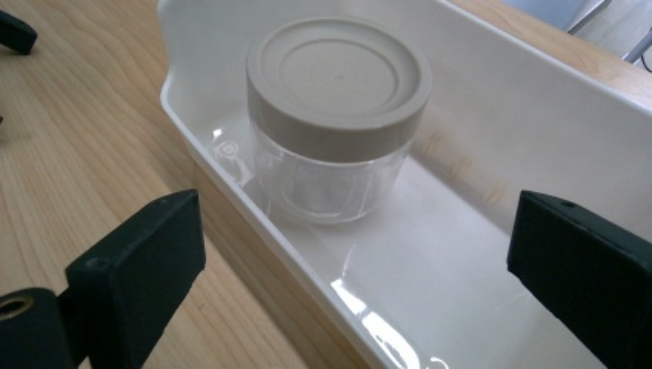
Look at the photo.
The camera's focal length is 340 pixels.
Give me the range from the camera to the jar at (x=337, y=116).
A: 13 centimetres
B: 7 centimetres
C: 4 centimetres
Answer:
A
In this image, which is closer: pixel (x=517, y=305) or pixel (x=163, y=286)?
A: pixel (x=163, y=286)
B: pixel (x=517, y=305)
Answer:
A
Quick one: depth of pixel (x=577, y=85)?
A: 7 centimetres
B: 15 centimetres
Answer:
B
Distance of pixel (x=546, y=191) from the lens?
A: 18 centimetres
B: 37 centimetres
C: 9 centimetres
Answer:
A
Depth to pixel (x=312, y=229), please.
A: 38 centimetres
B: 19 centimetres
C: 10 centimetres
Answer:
B
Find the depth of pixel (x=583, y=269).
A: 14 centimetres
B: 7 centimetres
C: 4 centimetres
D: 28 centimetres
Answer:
B
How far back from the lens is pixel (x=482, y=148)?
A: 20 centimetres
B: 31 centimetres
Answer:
A
